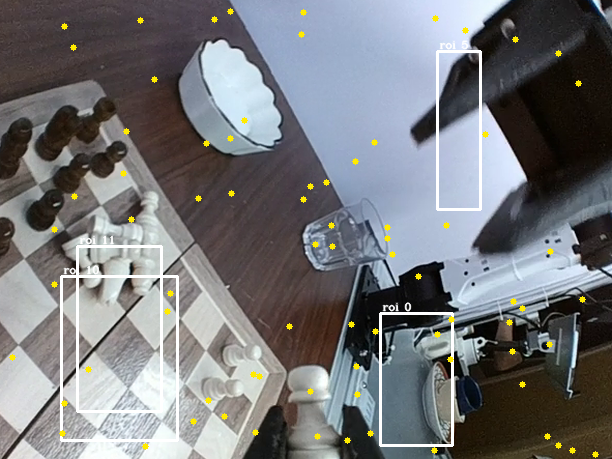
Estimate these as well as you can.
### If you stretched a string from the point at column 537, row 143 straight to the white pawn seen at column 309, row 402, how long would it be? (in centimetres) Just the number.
13.8

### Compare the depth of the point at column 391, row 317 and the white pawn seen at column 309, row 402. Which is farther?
point at column 391, row 317

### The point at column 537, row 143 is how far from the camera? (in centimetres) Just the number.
12.7

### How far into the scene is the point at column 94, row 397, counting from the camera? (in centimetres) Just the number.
14.1

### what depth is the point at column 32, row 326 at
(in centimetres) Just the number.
12.6

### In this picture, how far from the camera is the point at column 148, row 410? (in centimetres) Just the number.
16.6

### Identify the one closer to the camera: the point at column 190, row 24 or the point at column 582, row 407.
point at column 190, row 24

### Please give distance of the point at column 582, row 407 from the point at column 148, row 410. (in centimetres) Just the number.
279.9

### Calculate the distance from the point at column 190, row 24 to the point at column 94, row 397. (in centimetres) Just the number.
41.9

